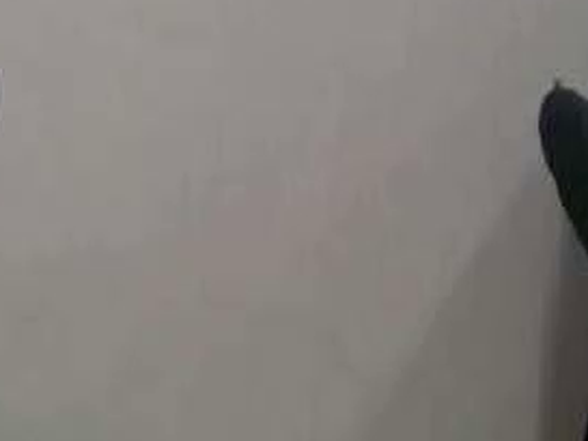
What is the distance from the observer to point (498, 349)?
1.506 feet

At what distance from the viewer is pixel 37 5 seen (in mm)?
405

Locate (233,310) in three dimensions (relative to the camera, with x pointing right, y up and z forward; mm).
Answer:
(-39, -42, 447)

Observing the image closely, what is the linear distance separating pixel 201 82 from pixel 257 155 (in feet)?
0.157

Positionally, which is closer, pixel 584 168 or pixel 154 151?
pixel 584 168

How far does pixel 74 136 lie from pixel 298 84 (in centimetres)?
14.0

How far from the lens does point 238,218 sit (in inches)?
17.16

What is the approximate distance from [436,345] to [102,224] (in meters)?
0.215

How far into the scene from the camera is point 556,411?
47.0 cm

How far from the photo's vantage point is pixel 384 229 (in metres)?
0.441

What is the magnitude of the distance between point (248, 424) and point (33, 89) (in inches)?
8.27

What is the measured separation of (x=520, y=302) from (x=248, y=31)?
0.207m

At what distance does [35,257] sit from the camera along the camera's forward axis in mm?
435

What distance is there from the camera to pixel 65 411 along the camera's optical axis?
0.456 metres

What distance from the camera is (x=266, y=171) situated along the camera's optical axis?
1.414 ft

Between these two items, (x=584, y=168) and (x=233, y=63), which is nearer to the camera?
(x=584, y=168)

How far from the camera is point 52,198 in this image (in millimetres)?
428

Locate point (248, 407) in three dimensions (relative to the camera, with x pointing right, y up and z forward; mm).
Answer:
(-30, -89, 460)

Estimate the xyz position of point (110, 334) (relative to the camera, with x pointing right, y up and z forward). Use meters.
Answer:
(-0.118, -0.055, 0.447)
